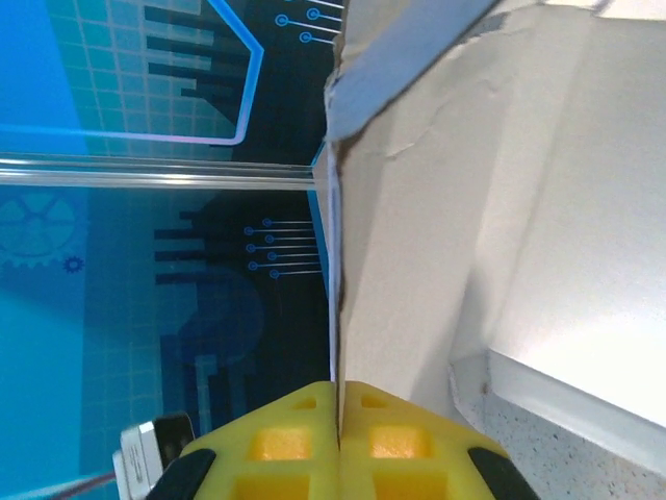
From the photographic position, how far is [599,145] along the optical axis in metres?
0.28

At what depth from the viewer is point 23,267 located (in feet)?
2.10

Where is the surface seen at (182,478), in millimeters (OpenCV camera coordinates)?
(-21, 31, 56)

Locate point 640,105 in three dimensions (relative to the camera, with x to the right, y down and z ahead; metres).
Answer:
(0.191, -0.093, 0.252)

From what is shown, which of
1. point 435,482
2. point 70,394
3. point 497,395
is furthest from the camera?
point 70,394

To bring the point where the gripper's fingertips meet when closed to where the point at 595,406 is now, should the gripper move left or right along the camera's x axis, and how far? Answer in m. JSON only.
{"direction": "right", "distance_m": 0.184}

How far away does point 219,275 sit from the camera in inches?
29.22

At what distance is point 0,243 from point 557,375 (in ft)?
2.58

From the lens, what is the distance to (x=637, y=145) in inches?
10.04

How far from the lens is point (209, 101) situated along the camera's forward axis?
65.5 centimetres

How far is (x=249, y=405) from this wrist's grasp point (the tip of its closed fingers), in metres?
0.64

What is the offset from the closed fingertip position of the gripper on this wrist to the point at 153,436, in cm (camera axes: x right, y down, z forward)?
(-10.7, 7.2, 14.3)

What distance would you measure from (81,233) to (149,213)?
114mm

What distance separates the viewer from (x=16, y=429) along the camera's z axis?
22.02 inches

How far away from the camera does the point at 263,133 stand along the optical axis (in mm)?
751

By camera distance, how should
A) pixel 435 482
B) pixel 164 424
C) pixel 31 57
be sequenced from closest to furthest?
pixel 435 482 → pixel 164 424 → pixel 31 57

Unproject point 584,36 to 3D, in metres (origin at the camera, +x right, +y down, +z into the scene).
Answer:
(0.171, -0.148, 0.275)

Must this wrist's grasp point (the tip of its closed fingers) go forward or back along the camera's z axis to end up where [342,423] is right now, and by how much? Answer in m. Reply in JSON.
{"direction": "back", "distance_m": 0.022}

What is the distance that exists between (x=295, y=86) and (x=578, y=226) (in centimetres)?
50.6

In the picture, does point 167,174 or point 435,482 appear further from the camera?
point 167,174

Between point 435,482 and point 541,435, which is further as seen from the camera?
point 541,435

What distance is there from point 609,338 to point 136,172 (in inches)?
29.63

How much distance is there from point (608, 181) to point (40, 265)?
0.76 meters

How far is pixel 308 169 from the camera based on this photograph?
2.828ft

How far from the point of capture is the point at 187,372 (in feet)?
2.17

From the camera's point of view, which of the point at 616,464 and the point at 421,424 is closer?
the point at 421,424

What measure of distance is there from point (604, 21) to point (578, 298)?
0.617 feet
